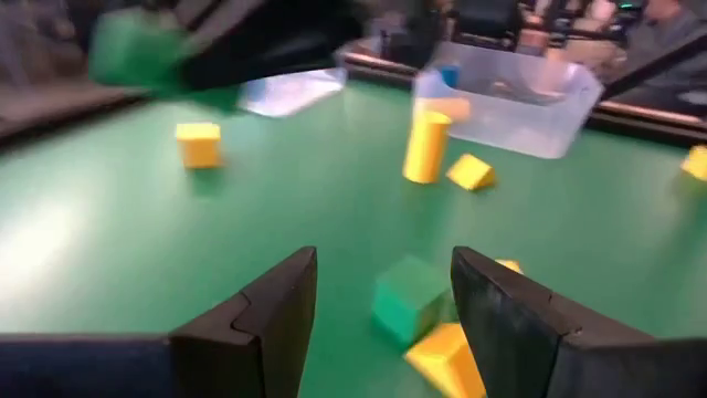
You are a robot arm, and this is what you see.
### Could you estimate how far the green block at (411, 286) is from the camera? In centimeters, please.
It's 18.8 cm away.

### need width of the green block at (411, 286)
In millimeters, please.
Somewhere near 42 mm.

